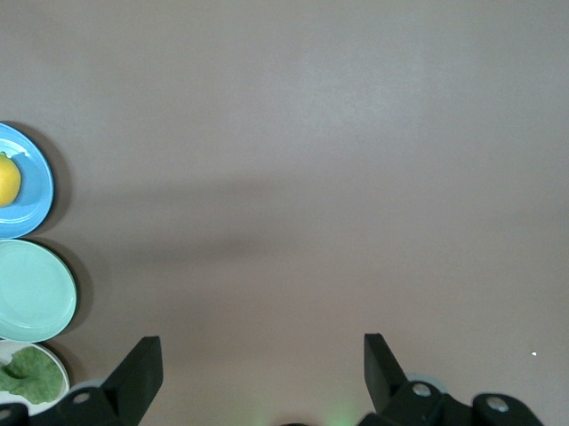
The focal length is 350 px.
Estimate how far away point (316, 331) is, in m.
0.65
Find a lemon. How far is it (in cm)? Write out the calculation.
Location: (7, 181)
Endpoints: (11, 159), (11, 202)
Apparent size = 202 - 159 = 43 px
Actual size: about 7.1 cm
Depth = focal length * actual size / apparent size = 350 * 7.1 / 43 = 57.8 cm
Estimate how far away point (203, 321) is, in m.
0.65
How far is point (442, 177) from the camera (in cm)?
58.3
